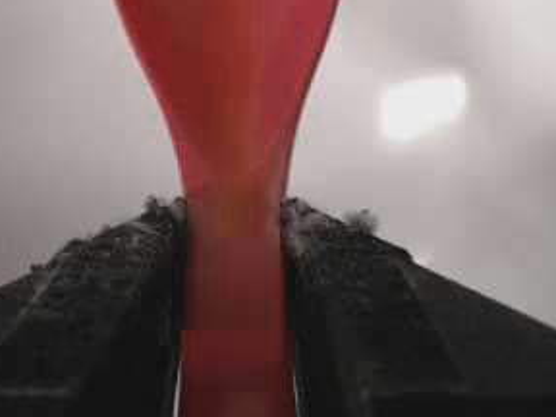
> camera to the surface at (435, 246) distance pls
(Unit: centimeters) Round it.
Roughly 25 cm.
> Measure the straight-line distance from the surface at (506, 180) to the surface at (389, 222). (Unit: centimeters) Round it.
It's about 3 cm.
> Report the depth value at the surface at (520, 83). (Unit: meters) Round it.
0.23 m from the camera.
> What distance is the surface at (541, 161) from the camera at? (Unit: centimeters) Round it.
Approximately 23 cm.
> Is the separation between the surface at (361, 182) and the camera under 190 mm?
no
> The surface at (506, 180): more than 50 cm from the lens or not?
no
